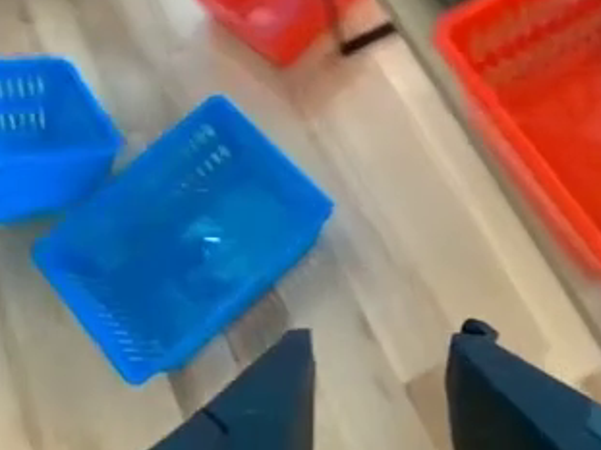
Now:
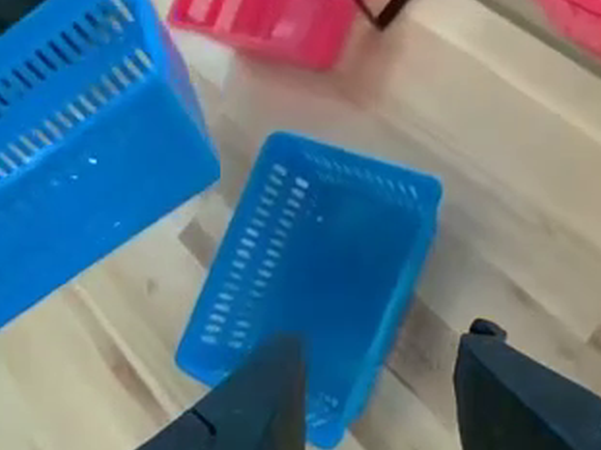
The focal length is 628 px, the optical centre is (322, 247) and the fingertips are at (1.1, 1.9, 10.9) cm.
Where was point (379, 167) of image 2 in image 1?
[292, 170]
